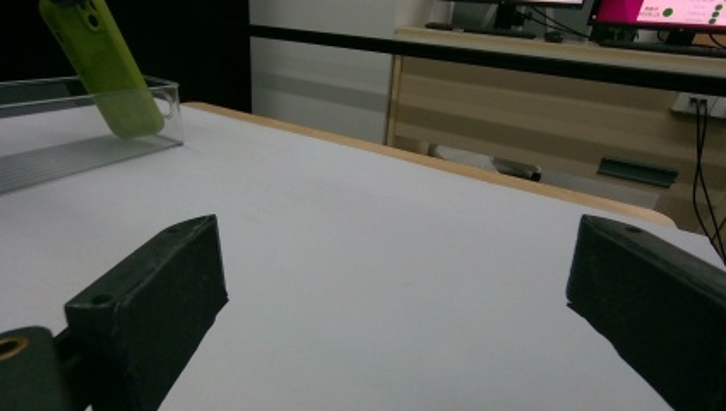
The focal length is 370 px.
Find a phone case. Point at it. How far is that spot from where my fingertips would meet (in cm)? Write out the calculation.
Where the fingertips would meet: pixel (391, 227), depth ≈ 11.2 cm
Phone case: pixel (79, 19), depth ≈ 37.9 cm
Forward = object depth - fingertip depth = 37.9 - 11.2 = 26.7 cm
Right of the fingertips ≈ -29.9 cm
Down from the fingertips ≈ -19.7 cm
Distance = √(forward² + right² + down²) = √(26.7² + (-29.9)² + (-19.7)²) = 44.7 cm
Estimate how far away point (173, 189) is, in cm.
35.6
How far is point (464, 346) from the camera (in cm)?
20.9
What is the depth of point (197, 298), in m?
0.082
